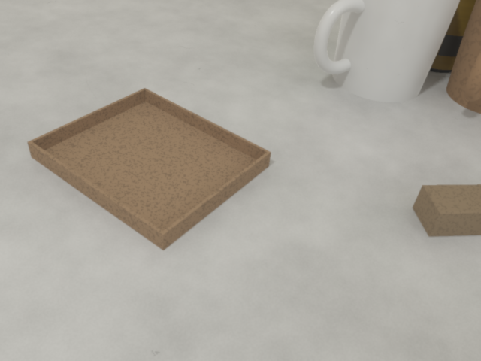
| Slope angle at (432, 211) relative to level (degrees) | 90 deg |
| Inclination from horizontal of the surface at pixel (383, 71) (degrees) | 87 deg |
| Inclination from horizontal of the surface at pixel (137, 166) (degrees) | 0 deg |
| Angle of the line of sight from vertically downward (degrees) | 50 deg |
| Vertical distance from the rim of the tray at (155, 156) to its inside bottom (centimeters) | 1.0 cm |
